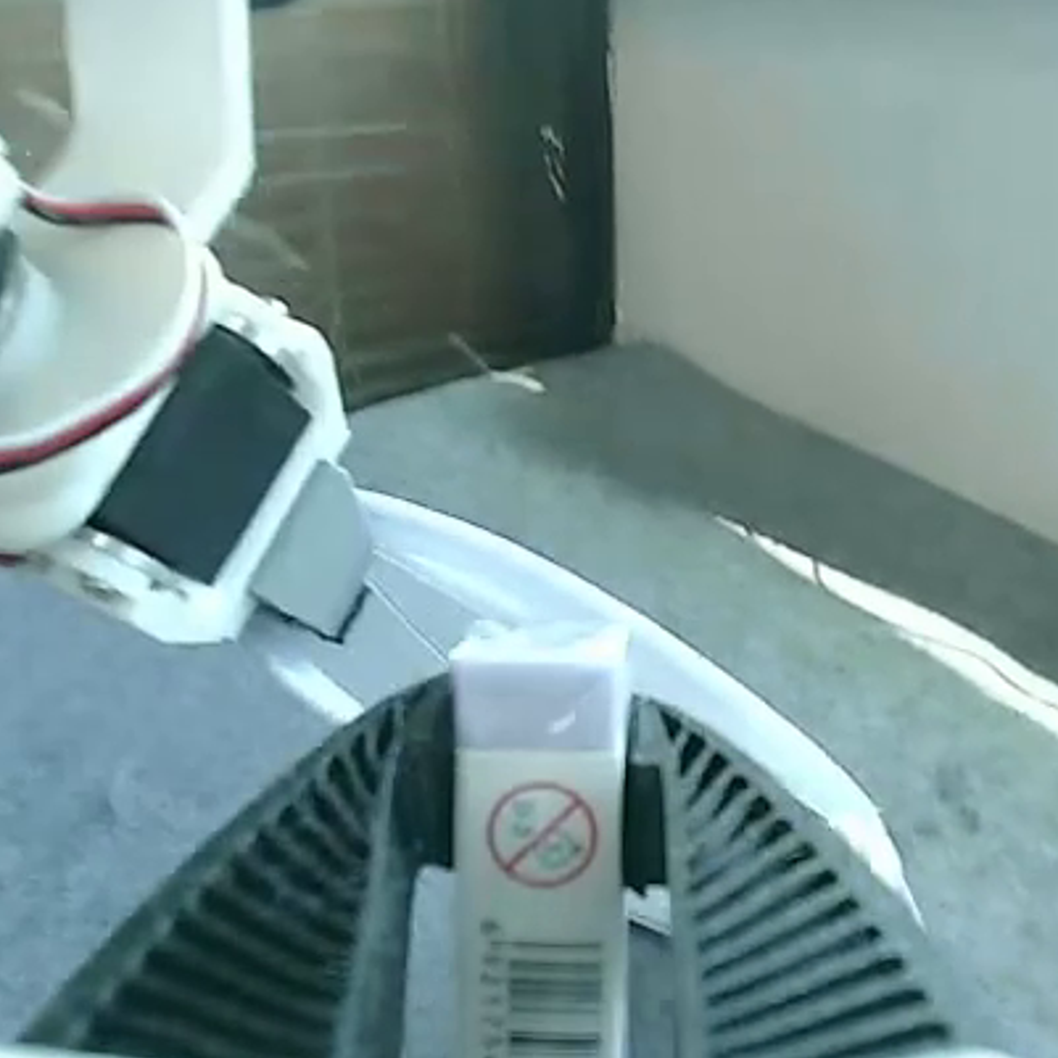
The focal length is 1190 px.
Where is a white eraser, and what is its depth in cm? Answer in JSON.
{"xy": [531, 914], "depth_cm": 11.7}
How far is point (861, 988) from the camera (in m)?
0.086
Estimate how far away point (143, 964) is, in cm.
8.5
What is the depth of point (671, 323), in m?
0.741
